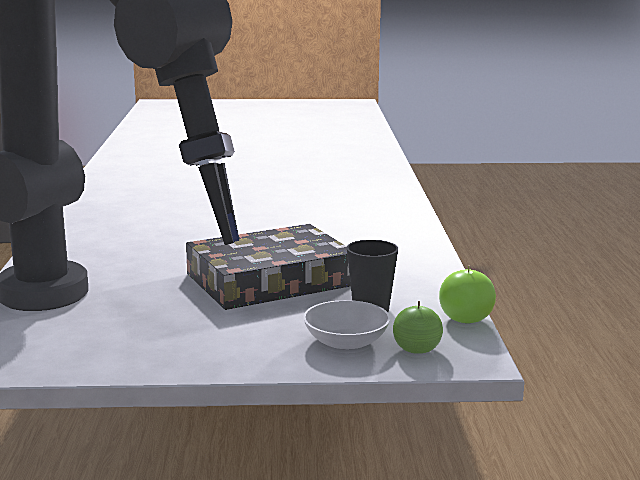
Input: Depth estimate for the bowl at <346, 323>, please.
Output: Around 1.28 m.
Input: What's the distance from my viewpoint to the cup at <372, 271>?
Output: Around 1.29 m.
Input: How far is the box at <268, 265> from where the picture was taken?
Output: Around 1.37 m.
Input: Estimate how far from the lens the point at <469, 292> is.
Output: Around 1.27 m.
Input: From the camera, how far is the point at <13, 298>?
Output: Around 1.34 m.
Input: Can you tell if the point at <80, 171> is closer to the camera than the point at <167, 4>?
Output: No.
